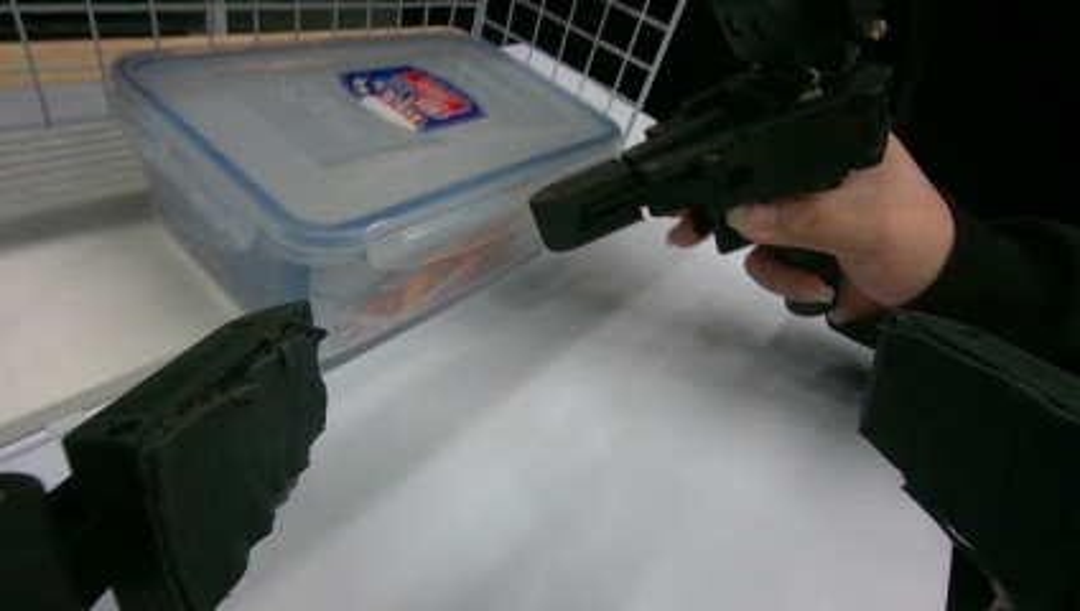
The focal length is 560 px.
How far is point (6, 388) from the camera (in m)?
0.17
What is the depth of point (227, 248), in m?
0.20
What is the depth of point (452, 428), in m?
0.23
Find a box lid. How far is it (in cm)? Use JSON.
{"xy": [355, 128], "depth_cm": 21.3}
